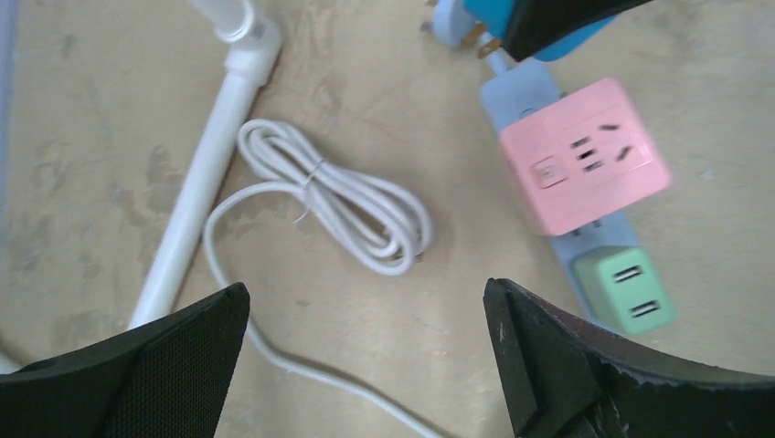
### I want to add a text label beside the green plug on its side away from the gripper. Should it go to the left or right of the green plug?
Right

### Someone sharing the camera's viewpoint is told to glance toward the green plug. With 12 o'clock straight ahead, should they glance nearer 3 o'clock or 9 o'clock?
3 o'clock

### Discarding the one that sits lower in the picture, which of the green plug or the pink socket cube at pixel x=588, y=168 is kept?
The pink socket cube

